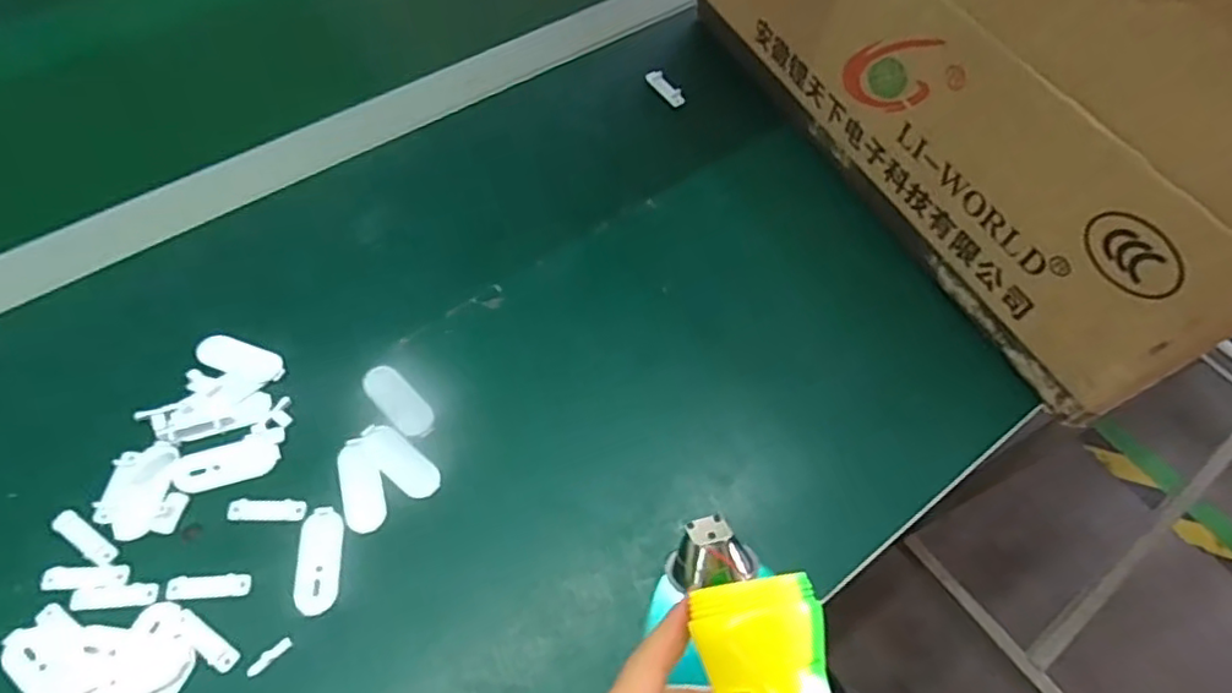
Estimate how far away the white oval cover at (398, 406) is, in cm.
37.8
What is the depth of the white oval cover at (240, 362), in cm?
38.1
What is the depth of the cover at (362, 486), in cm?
35.8
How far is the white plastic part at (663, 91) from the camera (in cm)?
51.0
